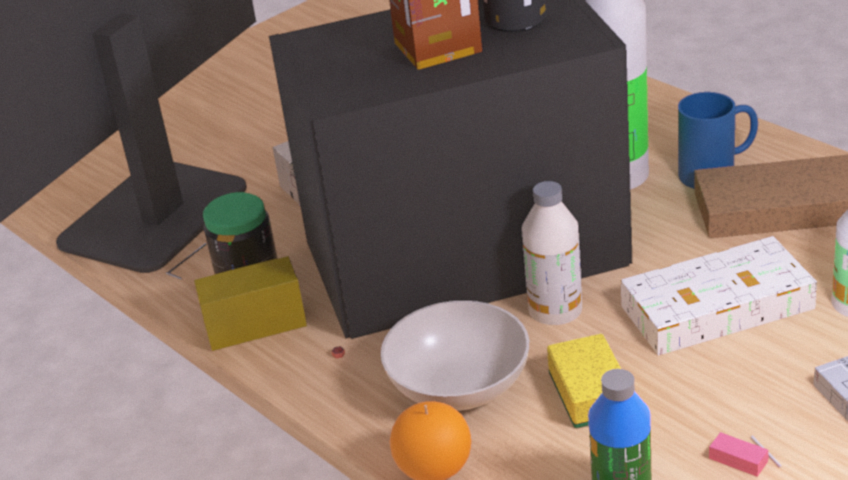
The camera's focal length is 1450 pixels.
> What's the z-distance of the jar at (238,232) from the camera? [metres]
1.67
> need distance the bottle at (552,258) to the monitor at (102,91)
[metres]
0.59
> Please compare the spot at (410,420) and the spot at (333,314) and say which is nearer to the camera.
spot at (410,420)
